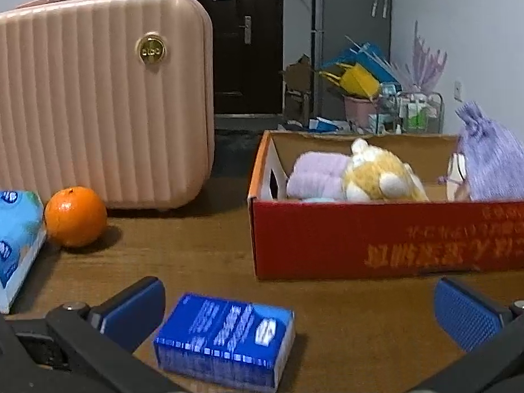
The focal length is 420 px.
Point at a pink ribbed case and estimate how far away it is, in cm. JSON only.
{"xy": [63, 104], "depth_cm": 37.9}
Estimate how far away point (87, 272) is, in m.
0.325
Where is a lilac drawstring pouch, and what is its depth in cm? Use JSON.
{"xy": [502, 170], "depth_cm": 33.2}
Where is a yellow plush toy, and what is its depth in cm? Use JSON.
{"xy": [374, 175], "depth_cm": 32.1}
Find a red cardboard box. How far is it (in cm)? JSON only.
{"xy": [298, 239], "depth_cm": 31.5}
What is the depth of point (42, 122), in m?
0.383
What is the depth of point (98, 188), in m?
0.414
